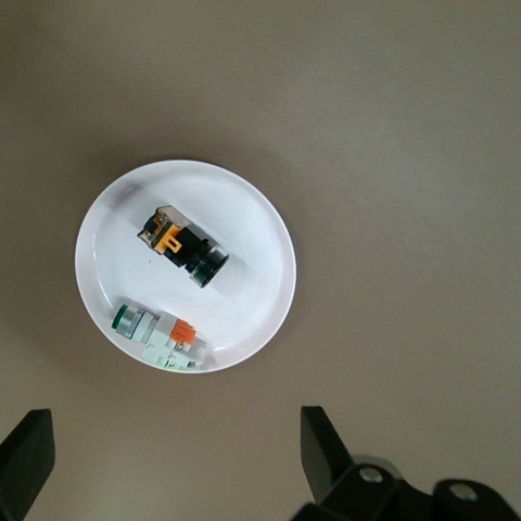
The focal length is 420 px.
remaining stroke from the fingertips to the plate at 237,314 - 20.0 cm.
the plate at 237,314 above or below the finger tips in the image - Above.
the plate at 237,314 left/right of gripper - Right.
